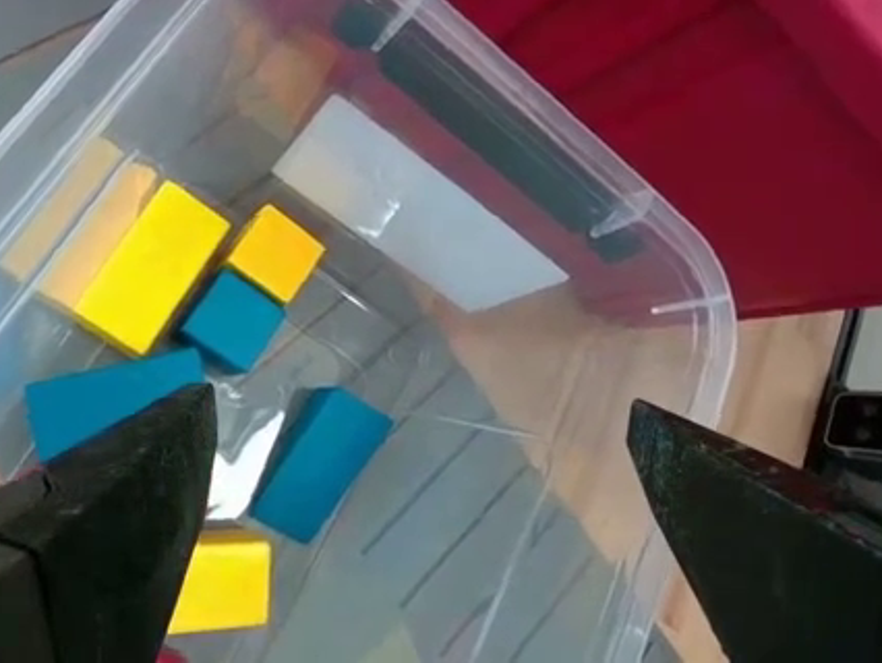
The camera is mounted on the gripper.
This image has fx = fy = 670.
If a curtain were drawn across the photo starting from the right edge, would the small blue cube at 237,318 be hidden before the centre is?
1. no 2. yes
1
Splitting the image down the middle, would the right piece hold more or less of the small blue cube at 237,318 than the left piece?
1. more 2. less
2
